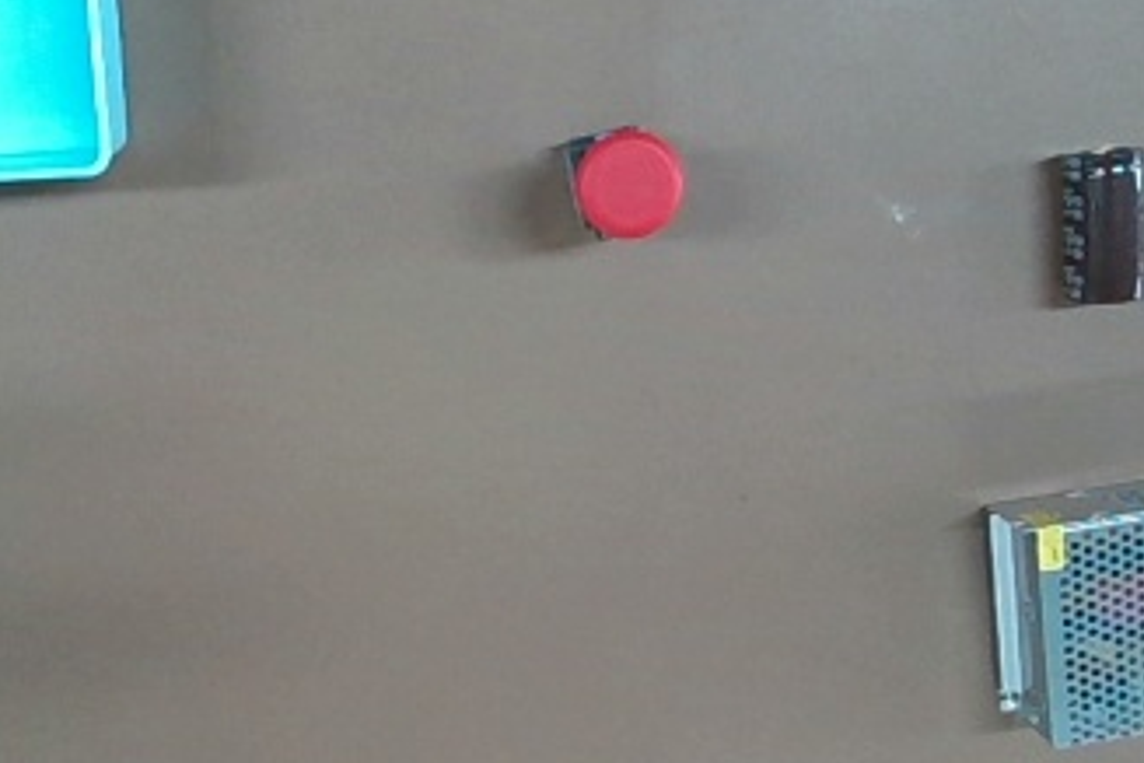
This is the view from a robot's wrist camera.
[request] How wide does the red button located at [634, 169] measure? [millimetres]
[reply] 38 mm
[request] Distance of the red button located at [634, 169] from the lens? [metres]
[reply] 0.484 m
